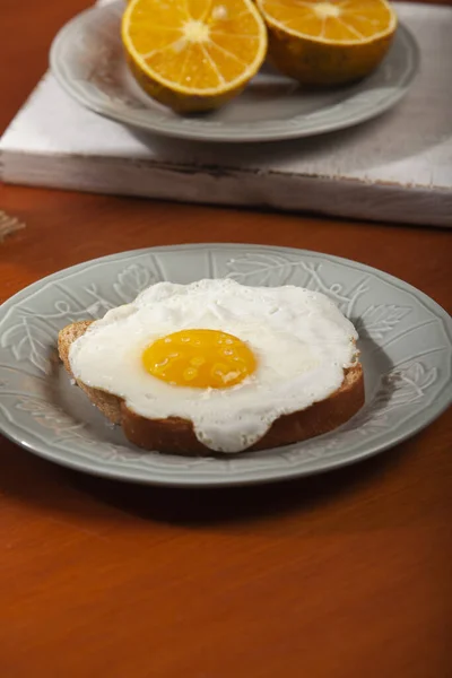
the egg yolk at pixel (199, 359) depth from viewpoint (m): 0.628
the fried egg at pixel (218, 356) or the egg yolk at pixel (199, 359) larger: fried egg
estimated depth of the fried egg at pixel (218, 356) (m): 0.630
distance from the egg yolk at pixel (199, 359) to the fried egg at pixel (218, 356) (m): 0.008
